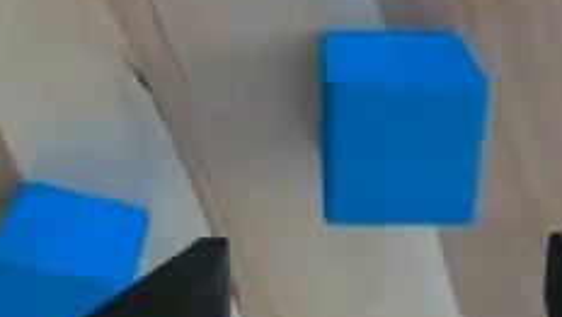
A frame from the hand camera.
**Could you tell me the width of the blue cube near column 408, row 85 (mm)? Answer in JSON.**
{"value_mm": 30}

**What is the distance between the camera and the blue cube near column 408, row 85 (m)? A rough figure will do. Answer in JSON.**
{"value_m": 0.14}

